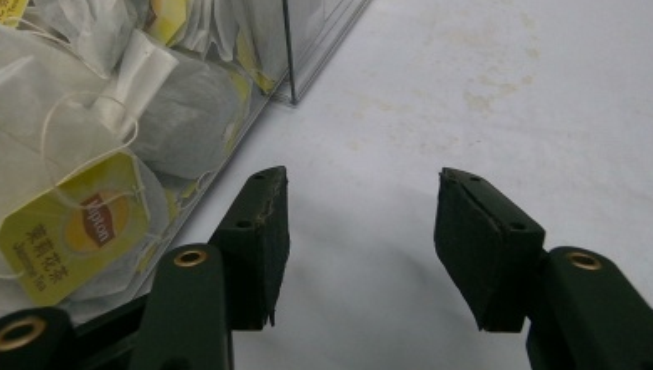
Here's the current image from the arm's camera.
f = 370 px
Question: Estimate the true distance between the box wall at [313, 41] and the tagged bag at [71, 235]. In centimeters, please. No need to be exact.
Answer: ~14 centimeters

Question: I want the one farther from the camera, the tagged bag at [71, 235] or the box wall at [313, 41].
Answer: the box wall

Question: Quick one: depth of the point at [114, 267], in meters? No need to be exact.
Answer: ~0.09 meters

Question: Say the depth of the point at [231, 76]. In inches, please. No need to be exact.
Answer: ~5 inches

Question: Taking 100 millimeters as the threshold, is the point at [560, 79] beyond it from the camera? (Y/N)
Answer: Y

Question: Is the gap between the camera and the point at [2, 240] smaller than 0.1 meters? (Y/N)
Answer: Y

